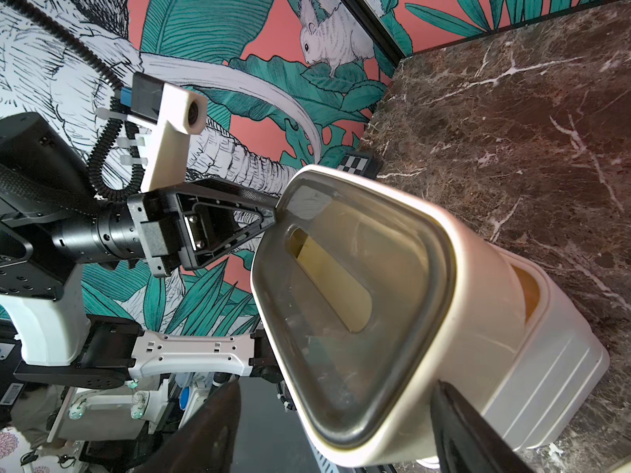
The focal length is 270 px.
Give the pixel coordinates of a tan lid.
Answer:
(528, 294)

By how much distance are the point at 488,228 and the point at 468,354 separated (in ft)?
1.192

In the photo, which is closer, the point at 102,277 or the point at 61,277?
the point at 61,277

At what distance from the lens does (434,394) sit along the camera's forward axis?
0.283 ft

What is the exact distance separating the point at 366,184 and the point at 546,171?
1.190 feet

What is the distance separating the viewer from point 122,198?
238 millimetres

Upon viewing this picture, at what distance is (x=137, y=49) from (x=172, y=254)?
562mm

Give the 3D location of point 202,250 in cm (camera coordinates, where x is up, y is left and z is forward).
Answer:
(-1.1, 8.8, 21.7)

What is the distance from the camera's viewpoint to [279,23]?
64.9 centimetres

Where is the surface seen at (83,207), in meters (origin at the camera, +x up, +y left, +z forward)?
(0.022, 0.187, 0.228)

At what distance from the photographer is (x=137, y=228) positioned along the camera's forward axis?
0.208 metres

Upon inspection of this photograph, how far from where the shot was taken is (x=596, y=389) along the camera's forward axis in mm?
249

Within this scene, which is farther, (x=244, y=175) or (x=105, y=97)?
(x=244, y=175)

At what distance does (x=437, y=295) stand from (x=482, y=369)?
0.121 ft

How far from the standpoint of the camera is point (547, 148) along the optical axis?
0.363 m

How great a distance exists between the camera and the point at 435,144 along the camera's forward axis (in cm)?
53.5

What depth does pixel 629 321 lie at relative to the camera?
0.247 meters

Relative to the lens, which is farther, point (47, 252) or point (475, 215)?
point (475, 215)
